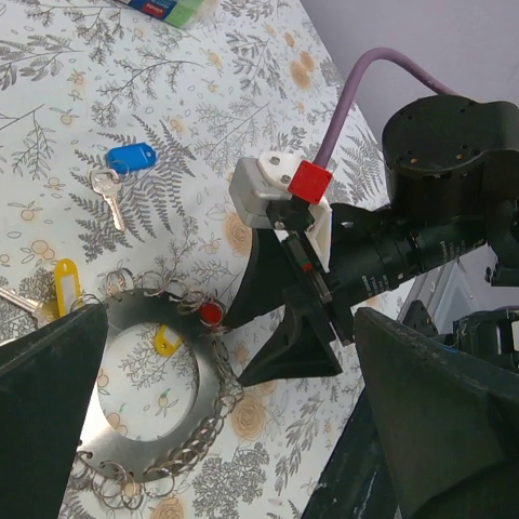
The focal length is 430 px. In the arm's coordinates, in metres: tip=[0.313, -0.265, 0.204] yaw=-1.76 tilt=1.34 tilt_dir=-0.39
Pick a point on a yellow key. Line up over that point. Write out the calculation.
Yellow key: pixel (168, 341)
Spot straight below the gripper: (50, 370)
Error right in the image ≈ 0.086 m
Error up in the image ≈ 0.032 m
Image right, in the arm's axes = (cos(yaw), sin(yaw)) = (cos(-1.76), sin(-1.76)) = (-0.188, -0.982)
Image up, in the arm's axes = (-sin(yaw), cos(yaw)) = (0.982, -0.188)
Move = error right × image right + error up × image up = 0.086 × (-0.188, -0.982) + 0.032 × (0.982, -0.188) = (0.015, -0.090) m
New position = tip + move = (0.313, -0.265) + (0.015, -0.090) = (0.328, -0.355) m
Distance to move = √(0.015² + (-0.090)²) = 0.091 m
Lined up before the move (within 0.02 m)? 0.091 ≥ 0.02, so no
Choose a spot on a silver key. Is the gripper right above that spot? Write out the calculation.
Silver key: pixel (105, 181)
Spot straight below the gripper: (50, 370)
Error right in the image ≈ 0.015 m
Error up in the image ≈ 0.150 m
Image right, in the arm's axes = (cos(yaw), sin(yaw)) = (cos(-1.76), sin(-1.76)) = (-0.188, -0.982)
Image up, in the arm's axes = (-sin(yaw), cos(yaw)) = (0.982, -0.188)
Move = error right × image right + error up × image up = 0.015 × (-0.188, -0.982) + 0.150 × (0.982, -0.188) = (0.144, -0.043) m
New position = tip + move = (0.313, -0.265) + (0.144, -0.043) = (0.457, -0.308) m
Distance to move = √(0.144² + (-0.043)²) = 0.150 m
Lined up (within 0.02 m)? 0.150 ≥ 0.02, so no
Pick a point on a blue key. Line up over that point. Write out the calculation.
Blue key: pixel (127, 159)
Spot straight below the gripper: (50, 370)
Error right in the image ≈ 0.029 m
Error up in the image ≈ 0.175 m
Image right, in the arm's axes = (cos(yaw), sin(yaw)) = (cos(-1.76), sin(-1.76)) = (-0.188, -0.982)
Image up, in the arm's axes = (-sin(yaw), cos(yaw)) = (0.982, -0.188)
Move = error right × image right + error up × image up = 0.029 × (-0.188, -0.982) + 0.175 × (0.982, -0.188) = (0.166, -0.061) m
New position = tip + move = (0.313, -0.265) + (0.166, -0.061) = (0.479, -0.326) m
Distance to move = √(0.166² + (-0.061)²) = 0.177 m
Lined up before the move (within 0.02 m)? 0.177 ≥ 0.02, so no
